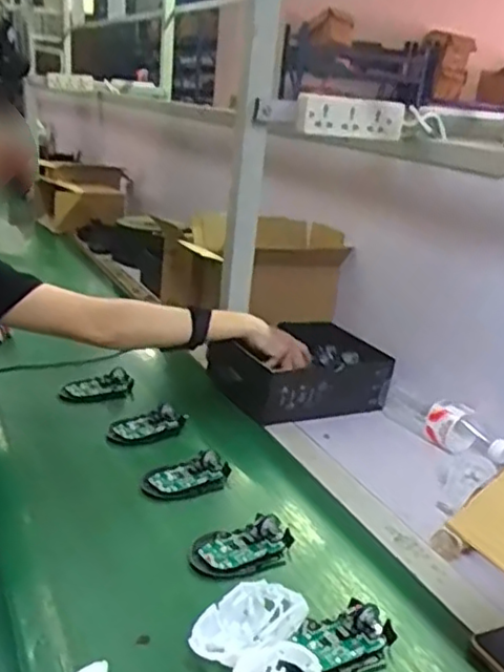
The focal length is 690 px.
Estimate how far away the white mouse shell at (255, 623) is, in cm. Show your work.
Endpoints: (202, 658), (291, 589)
Physical size ≈ 9.8 cm
Size in pixels = √((291 - 202)² + (658 - 589)²) = 113 px
Distance = focal length × physical size / size in pixels = 690 × 9.8 / 113 = 59.8 cm
